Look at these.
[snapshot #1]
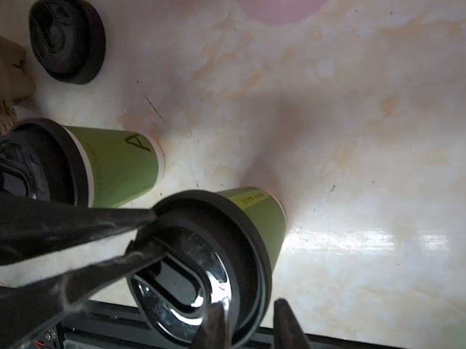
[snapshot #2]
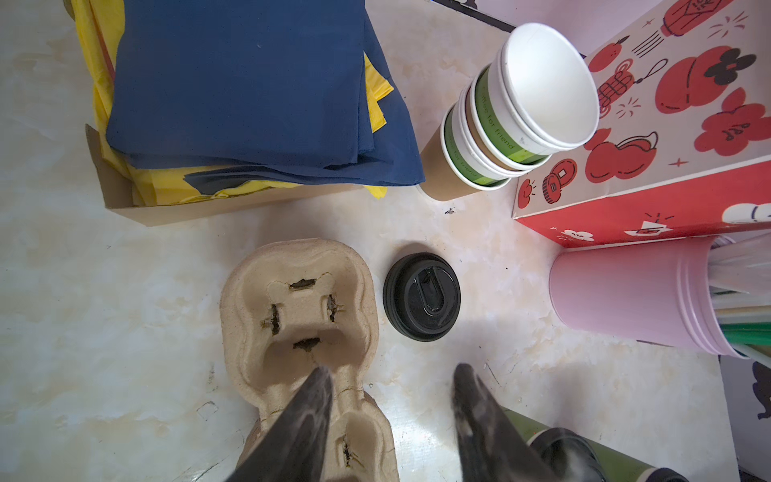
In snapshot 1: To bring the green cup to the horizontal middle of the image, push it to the right.
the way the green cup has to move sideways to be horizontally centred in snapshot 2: left.
